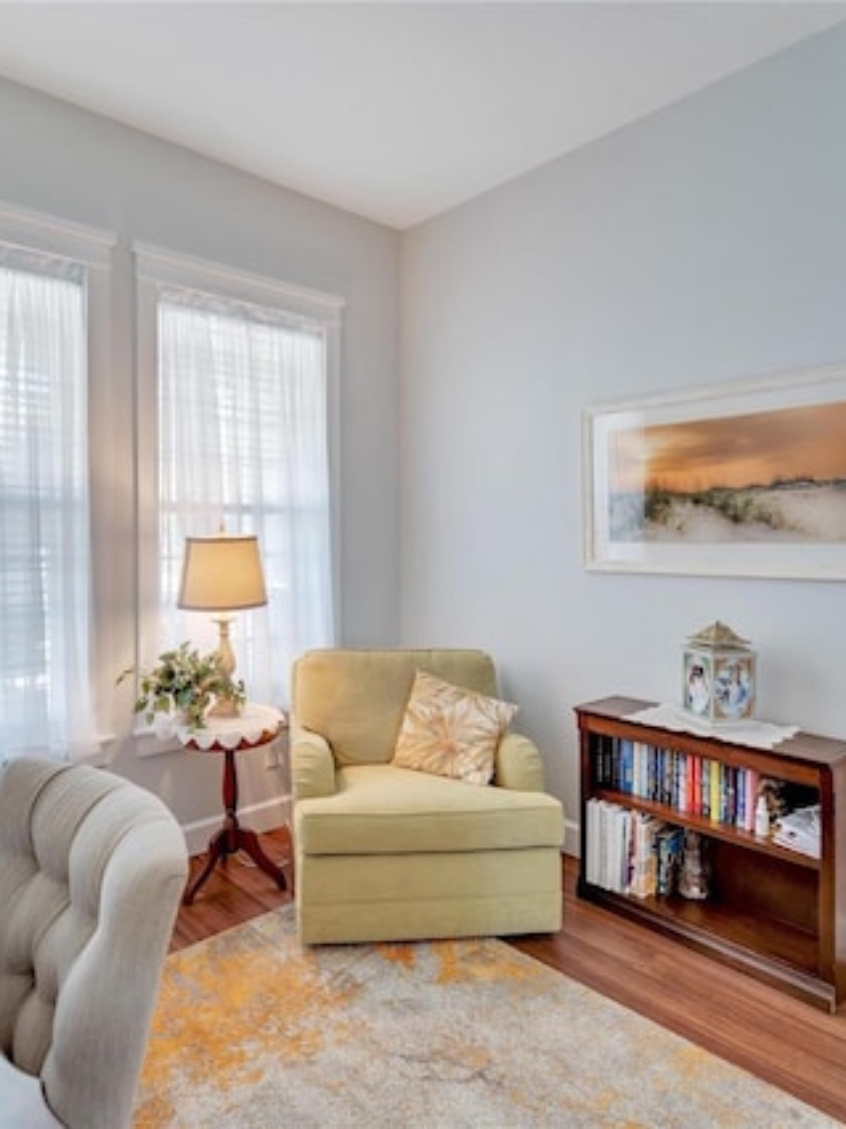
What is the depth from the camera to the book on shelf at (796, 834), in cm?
214.1
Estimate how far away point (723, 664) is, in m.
2.324
